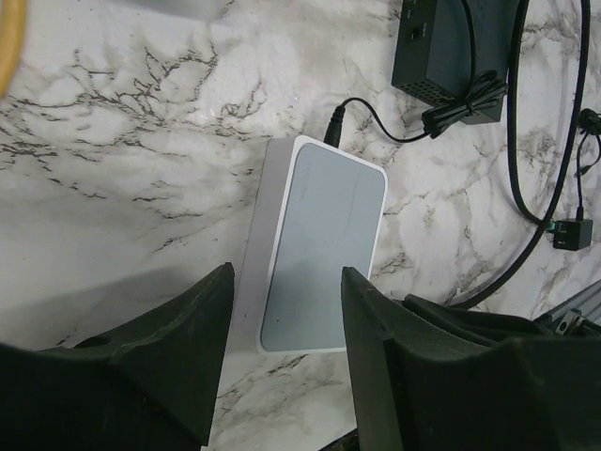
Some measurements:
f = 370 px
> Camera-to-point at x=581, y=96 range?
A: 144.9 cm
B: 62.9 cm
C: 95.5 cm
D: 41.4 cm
D: 41.4 cm
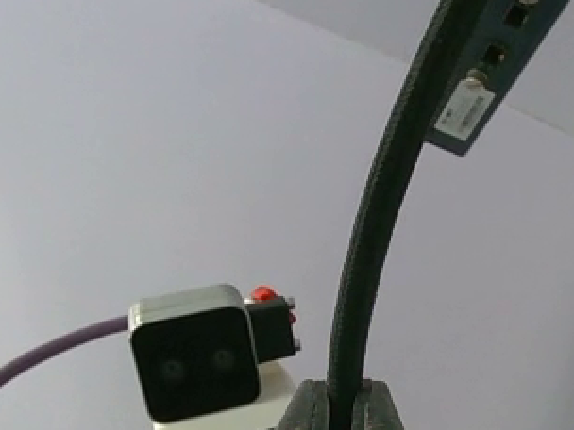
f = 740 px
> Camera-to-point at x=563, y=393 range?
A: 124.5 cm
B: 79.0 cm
B: 79.0 cm
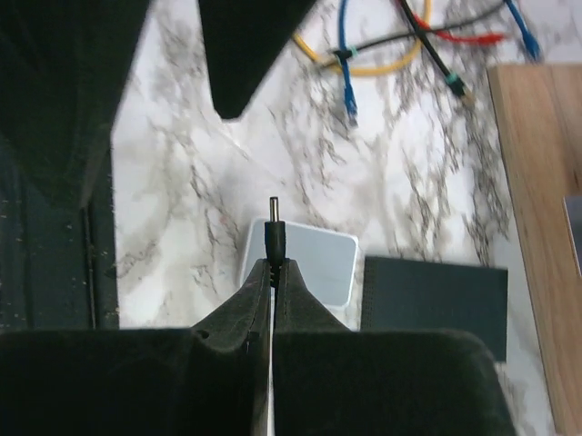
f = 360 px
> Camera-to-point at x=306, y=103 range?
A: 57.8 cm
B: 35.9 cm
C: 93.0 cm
B: 35.9 cm
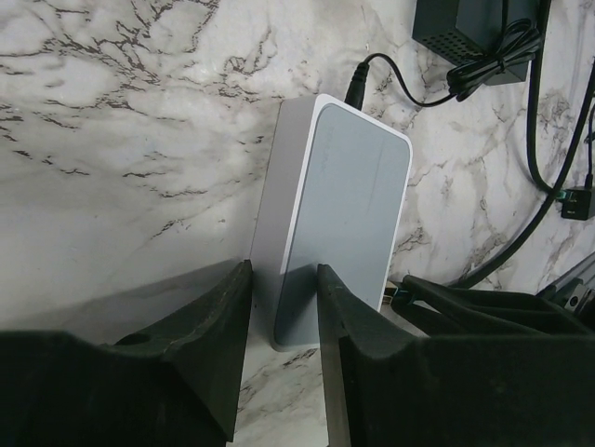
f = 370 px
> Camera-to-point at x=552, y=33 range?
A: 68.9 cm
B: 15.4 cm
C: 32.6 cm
C: 32.6 cm
